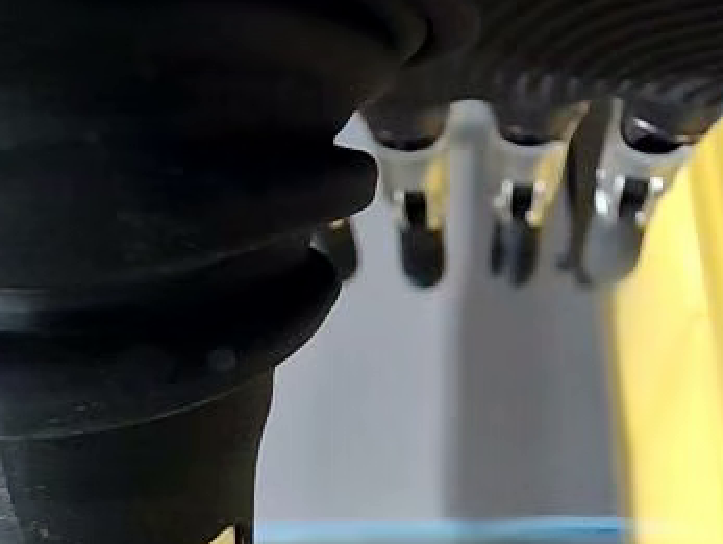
Which is more close to camera, the smooth black cuff at column 78, row 359 or the spot at column 659, row 188? Answer: smooth black cuff at column 78, row 359
